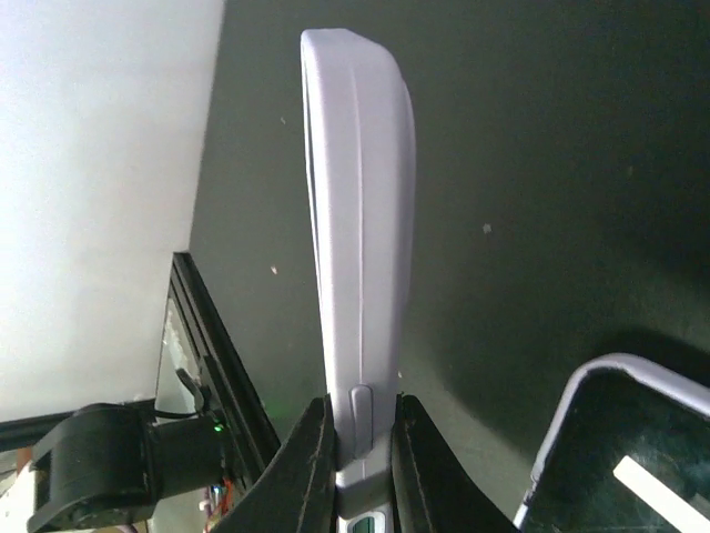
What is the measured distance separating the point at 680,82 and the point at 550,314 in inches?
3.03

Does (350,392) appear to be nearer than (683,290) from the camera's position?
Yes

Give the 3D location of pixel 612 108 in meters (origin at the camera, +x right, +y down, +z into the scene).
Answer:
(0.081, -0.049, 0.133)

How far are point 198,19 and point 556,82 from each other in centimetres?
48.4

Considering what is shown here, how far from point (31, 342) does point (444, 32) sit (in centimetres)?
65.6

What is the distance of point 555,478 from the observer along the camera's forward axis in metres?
0.14

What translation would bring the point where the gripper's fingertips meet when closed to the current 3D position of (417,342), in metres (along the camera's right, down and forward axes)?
(0.029, 0.002, 0.110)

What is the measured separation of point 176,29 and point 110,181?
0.20 m

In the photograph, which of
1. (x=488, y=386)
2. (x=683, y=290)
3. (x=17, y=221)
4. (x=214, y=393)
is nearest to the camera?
(x=683, y=290)

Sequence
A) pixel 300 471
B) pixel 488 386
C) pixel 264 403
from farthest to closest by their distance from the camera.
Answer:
pixel 264 403, pixel 488 386, pixel 300 471

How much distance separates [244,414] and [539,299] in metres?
0.30

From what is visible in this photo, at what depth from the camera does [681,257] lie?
0.12 m

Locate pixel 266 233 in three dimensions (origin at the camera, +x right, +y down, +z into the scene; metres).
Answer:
(-0.068, -0.028, 0.354)

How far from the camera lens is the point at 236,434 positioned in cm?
38.0

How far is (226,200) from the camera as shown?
1.440ft

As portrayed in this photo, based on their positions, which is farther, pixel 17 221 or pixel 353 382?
pixel 17 221

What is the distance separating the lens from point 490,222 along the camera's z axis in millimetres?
171

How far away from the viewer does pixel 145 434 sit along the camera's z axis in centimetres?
35.7

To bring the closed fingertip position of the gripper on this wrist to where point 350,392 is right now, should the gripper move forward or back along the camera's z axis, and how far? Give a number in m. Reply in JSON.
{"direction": "back", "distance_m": 0.024}

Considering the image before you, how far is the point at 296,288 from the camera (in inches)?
12.19

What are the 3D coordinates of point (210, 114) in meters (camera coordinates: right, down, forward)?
(-0.159, -0.173, 0.489)

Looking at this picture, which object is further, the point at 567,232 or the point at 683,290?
the point at 567,232

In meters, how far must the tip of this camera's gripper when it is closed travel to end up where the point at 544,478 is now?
0.08

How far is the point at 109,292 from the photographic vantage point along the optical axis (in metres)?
0.61

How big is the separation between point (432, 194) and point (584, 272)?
7.8cm

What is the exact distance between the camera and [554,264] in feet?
0.49

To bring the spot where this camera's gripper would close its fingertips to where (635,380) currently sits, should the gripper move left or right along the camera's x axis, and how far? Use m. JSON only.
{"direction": "right", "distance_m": 0.075}
